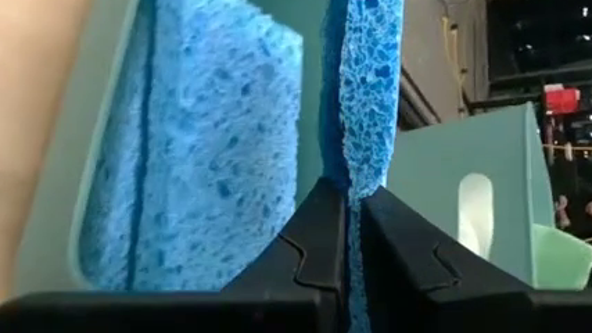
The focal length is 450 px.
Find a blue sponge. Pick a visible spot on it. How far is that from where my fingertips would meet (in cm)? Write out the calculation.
Where the fingertips would meet: pixel (352, 201), depth ≈ 11.0 cm
Blue sponge: pixel (365, 18), depth ≈ 9.8 cm
Forward = object depth − fingertip depth = 9.8 − 11.0 = -1.2 cm
Right of the fingertips ≈ 0.2 cm
Down from the fingertips ≈ -4.2 cm
Distance = √(forward² + right² + down²) = √((-1.2)² + 0.2² + (-4.2)²) = 4.4 cm
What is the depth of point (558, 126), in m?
4.613
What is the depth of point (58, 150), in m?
0.126
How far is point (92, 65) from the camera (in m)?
0.131
